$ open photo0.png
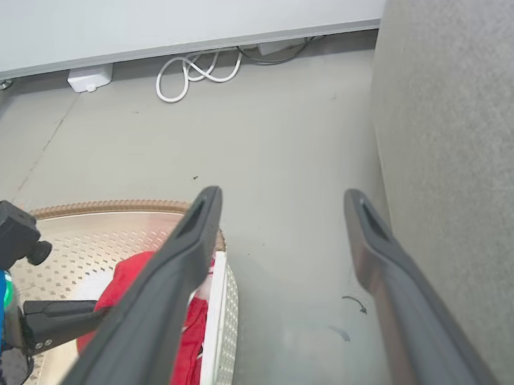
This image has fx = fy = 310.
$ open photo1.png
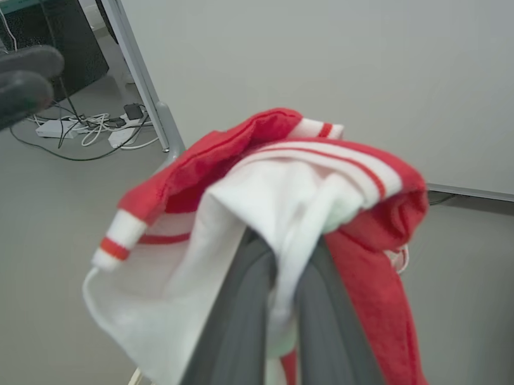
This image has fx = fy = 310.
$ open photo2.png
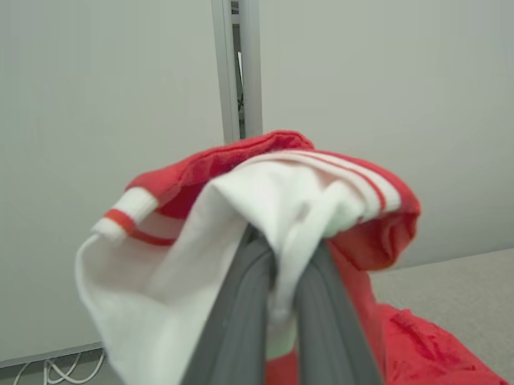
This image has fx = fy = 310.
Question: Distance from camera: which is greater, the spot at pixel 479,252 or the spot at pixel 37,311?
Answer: spot at pixel 479,252

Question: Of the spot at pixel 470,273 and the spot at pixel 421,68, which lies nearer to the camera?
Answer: spot at pixel 470,273

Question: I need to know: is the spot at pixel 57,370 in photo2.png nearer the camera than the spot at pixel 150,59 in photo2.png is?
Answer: nope

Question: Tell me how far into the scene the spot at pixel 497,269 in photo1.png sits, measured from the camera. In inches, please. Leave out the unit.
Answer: 22.6

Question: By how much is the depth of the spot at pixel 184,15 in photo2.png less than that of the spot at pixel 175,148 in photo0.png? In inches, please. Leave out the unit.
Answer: 4.0

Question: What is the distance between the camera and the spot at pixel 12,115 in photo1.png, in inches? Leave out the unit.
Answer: 4.4

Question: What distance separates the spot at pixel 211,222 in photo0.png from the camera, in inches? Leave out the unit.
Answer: 3.7

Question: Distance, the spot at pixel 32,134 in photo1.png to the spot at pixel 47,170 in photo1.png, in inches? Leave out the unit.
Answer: 15.6

